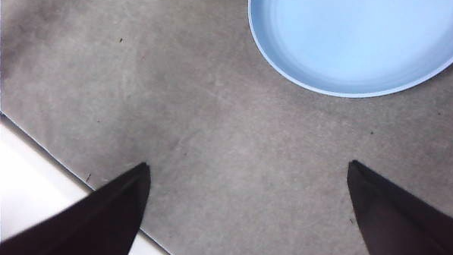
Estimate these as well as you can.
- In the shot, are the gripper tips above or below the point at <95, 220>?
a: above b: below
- a
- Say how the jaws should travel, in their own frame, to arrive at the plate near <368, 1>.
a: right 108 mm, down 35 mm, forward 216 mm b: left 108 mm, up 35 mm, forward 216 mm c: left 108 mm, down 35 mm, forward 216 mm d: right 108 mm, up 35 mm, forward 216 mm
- d
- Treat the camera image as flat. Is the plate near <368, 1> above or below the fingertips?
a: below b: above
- b
